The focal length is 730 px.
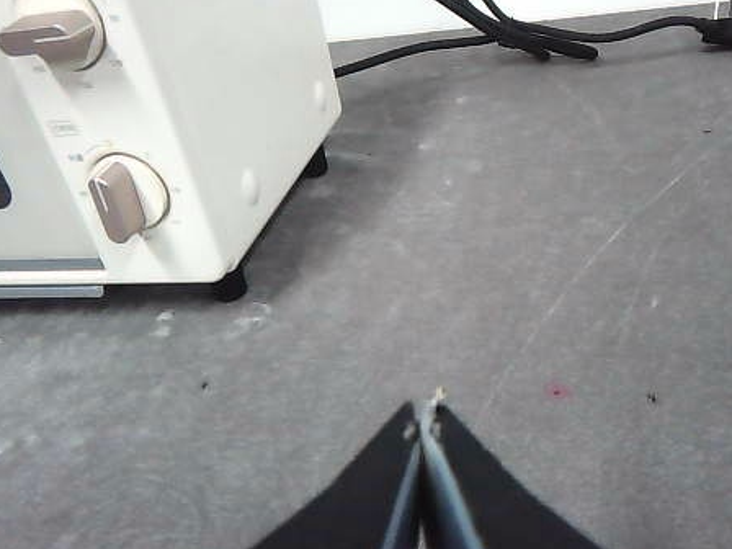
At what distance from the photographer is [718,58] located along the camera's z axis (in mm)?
556

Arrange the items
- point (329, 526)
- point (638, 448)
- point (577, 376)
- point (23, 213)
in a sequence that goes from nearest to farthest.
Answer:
point (329, 526), point (638, 448), point (577, 376), point (23, 213)

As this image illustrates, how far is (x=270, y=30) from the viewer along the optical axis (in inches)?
16.02

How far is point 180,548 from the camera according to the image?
0.874ft

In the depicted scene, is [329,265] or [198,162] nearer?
[198,162]

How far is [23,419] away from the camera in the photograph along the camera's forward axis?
34.4cm

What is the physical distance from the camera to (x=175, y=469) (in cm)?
29.9

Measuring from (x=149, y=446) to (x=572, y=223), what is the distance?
0.794 feet

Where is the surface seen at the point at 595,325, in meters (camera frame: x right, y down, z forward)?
(0.103, 0.023, 0.324)

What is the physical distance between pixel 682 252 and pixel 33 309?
0.347m

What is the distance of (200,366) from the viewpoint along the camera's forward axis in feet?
1.156

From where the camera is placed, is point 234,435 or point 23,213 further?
point 23,213

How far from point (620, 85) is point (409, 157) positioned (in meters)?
0.179

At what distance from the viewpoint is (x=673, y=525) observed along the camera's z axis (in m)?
0.234

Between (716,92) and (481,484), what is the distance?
497 mm

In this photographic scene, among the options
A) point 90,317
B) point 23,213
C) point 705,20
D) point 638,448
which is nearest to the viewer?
point 638,448

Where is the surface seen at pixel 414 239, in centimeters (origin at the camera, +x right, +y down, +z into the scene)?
(2.7, -2.0, 41.5)

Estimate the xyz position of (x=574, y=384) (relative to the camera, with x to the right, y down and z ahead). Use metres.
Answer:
(0.085, 0.045, 0.296)

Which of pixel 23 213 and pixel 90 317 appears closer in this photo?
pixel 23 213

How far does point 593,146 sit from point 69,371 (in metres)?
0.335

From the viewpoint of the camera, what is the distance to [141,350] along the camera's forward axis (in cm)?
37.3

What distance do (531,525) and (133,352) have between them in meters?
0.317

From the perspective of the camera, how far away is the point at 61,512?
0.292 metres
